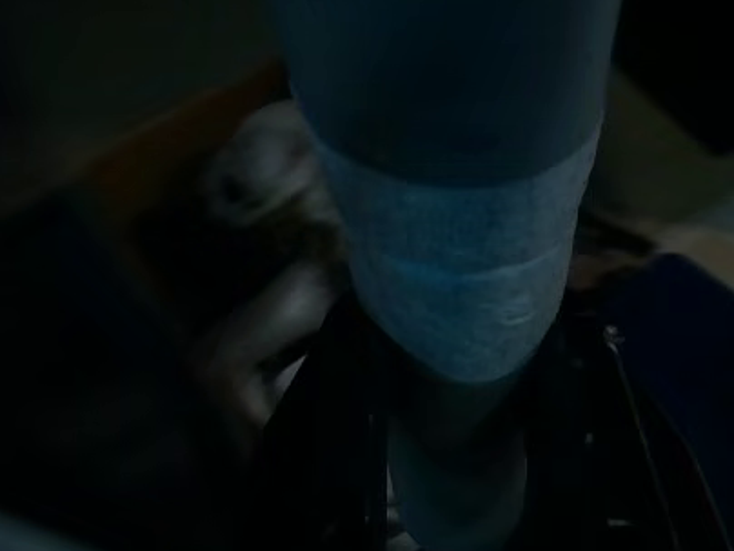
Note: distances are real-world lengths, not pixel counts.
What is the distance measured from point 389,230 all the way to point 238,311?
28.41 inches

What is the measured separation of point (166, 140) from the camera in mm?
866

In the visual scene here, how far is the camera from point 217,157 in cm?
82.3

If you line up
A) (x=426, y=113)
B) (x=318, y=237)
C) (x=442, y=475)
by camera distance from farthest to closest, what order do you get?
(x=318, y=237), (x=442, y=475), (x=426, y=113)

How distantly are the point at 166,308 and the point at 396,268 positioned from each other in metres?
0.747

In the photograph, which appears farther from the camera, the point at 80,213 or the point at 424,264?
the point at 80,213

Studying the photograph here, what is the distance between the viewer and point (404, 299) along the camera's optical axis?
0.070 metres

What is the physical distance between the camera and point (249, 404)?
0.770 metres

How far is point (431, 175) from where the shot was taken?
57mm

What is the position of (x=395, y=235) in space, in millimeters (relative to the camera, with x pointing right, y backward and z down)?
(3, -63, -3)

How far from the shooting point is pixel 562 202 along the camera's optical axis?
61mm

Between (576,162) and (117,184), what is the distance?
0.868 metres

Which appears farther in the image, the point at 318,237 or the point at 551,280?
the point at 318,237

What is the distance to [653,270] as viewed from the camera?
794mm

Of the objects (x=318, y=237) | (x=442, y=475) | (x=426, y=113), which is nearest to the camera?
(x=426, y=113)

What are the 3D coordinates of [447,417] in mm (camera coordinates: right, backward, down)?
(9, -81, 15)

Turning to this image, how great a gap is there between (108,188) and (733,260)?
0.748 metres

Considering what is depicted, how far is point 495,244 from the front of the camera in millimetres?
60

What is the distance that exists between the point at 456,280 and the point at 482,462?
3.2 centimetres

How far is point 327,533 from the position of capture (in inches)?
2.60

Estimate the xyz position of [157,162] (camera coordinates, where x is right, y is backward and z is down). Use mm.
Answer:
(-247, -877, -134)

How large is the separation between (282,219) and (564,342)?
0.705 metres

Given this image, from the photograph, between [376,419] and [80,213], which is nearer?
[376,419]
